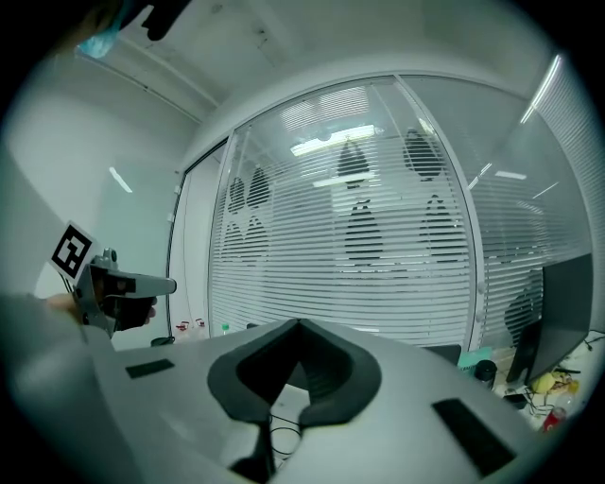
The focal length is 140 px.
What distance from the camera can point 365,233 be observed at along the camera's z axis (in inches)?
19.44

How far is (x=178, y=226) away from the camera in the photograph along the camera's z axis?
1.375 metres

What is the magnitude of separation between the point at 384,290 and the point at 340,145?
0.652 meters

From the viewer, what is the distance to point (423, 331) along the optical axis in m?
0.342

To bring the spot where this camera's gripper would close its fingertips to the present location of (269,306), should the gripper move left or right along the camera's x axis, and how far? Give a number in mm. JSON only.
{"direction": "left", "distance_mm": 140}

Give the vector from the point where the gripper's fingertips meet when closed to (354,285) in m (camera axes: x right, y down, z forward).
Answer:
(0.185, 0.087, 0.369)

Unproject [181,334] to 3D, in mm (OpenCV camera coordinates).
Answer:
(-1385, 1007, 1174)

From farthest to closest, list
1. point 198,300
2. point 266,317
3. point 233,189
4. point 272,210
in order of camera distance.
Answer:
point 198,300 > point 233,189 > point 272,210 > point 266,317

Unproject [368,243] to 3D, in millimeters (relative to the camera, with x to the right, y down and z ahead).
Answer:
(232, -10, 484)

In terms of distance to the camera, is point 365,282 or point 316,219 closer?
point 365,282

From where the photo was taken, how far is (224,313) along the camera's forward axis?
0.690 meters

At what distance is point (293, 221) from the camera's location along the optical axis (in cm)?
62.6

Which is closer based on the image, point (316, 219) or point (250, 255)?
point (316, 219)

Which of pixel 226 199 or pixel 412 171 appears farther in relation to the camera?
pixel 226 199

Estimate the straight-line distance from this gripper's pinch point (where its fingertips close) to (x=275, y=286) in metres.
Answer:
0.524

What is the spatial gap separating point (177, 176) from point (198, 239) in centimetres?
84.6

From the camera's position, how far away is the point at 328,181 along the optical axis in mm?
587

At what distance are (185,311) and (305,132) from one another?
2.204m

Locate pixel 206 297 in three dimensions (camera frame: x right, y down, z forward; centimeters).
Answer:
(-57.7, 30.5, 72.8)

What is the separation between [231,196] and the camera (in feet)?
2.744

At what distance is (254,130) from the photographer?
83.3 cm

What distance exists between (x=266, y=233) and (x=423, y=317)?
2.368 ft

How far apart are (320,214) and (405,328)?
0.524 m

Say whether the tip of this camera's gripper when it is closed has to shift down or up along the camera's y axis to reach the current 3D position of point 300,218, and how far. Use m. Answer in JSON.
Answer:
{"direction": "up", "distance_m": 0.172}

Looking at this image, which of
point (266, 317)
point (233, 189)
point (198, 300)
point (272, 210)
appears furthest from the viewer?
point (198, 300)

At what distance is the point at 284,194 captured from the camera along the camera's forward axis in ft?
2.202

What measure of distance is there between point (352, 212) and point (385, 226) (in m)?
0.135
